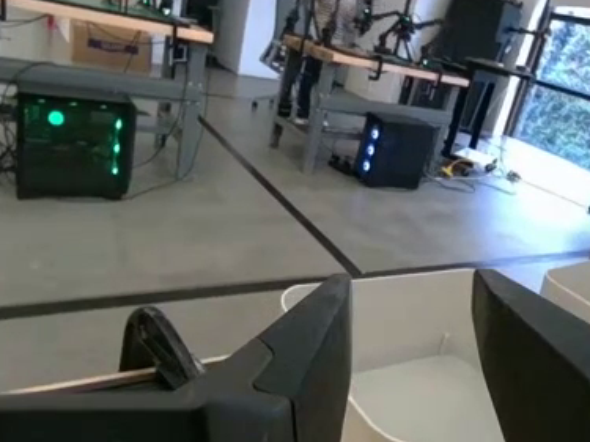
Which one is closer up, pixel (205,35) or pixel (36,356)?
Pixel (36,356) is nearer.

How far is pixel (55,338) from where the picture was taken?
Approximately 165 cm.

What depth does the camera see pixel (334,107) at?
It's roughly 306 cm from the lens.

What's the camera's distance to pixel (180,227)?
Around 237 cm.

